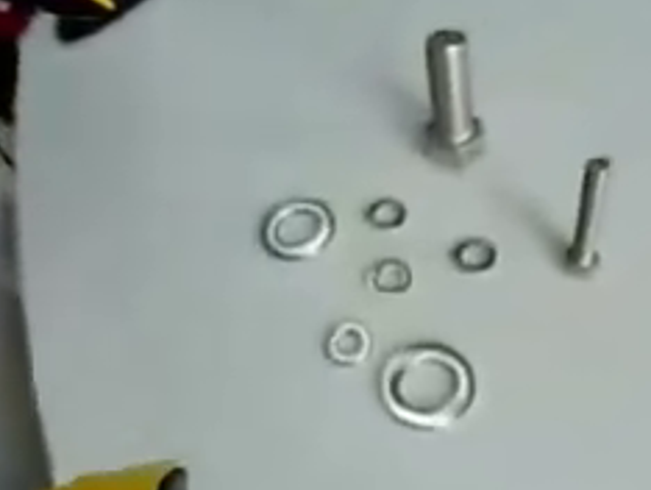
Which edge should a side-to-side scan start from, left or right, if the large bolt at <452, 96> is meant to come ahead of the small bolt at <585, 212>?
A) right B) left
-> B)
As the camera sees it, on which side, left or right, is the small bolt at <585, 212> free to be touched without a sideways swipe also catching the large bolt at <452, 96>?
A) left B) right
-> B)
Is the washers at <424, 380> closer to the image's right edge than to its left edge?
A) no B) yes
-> B)
